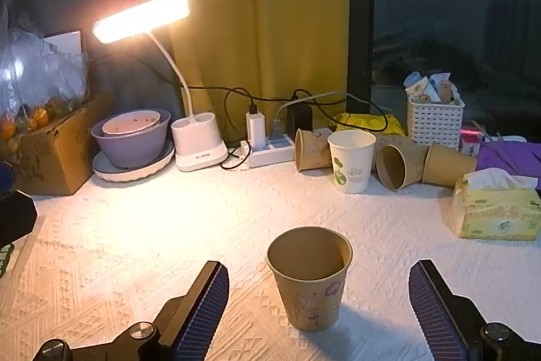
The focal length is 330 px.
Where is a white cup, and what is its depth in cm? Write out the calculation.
Location: (352, 159)
Endpoints: (352, 129), (352, 194)
Span in pixels = 194 - 129 = 65 px
Actual span ≈ 10.1 cm
Distance = focal length × actual span / span in pixels = 330 × 10.1 / 65 = 51.3 cm
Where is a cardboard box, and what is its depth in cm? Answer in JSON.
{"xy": [50, 157], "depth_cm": 43.3}
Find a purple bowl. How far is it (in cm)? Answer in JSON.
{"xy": [129, 141], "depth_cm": 50.6}
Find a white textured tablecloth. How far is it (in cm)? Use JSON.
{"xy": [119, 255], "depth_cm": 36.9}
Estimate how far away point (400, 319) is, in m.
0.300
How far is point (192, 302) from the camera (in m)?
0.087
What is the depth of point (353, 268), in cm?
36.7
